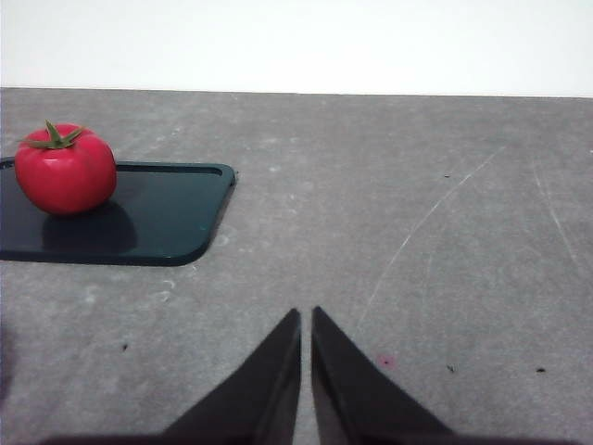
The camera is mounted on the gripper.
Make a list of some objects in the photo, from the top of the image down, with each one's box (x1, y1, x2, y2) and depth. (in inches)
1. red tomato: [15, 121, 116, 215], 13.2 in
2. black tray: [0, 158, 234, 266], 14.7 in

